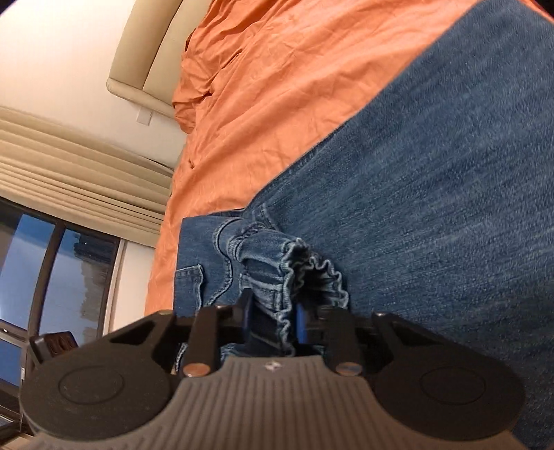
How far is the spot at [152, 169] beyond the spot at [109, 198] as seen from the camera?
~0.35 meters
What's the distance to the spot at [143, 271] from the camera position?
~1.37 meters
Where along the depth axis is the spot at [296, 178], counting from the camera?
~0.20 meters
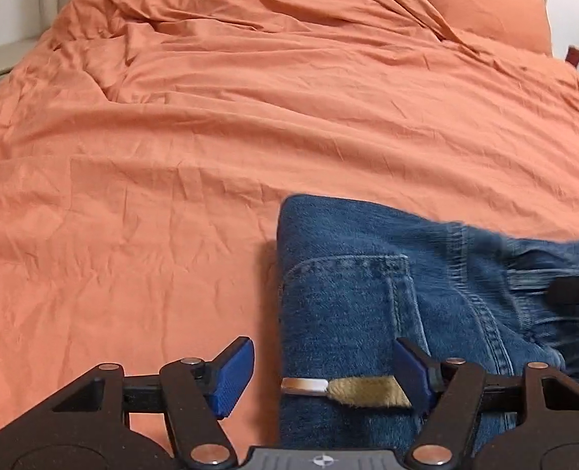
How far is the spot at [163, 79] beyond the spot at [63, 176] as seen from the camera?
~0.17 meters
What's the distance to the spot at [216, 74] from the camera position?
~0.49 meters
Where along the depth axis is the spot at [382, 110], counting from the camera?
~0.48 meters
